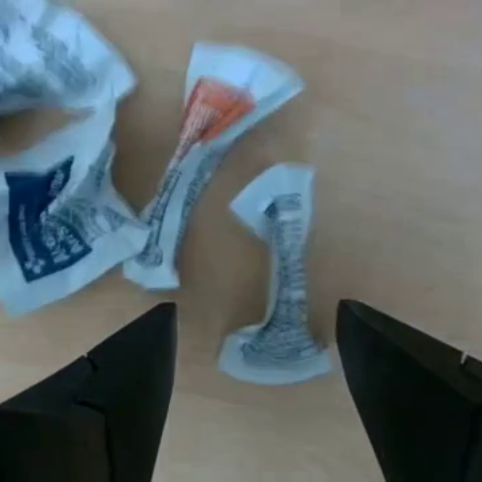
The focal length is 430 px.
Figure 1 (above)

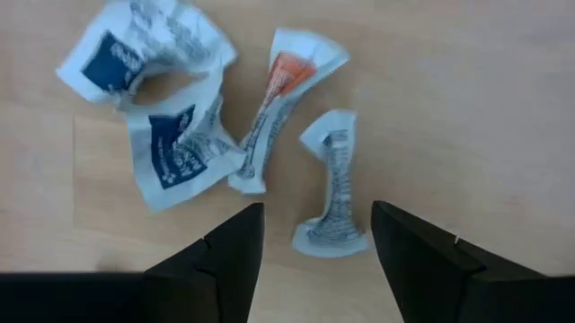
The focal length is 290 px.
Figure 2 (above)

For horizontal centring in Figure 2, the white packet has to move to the right.
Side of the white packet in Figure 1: left.
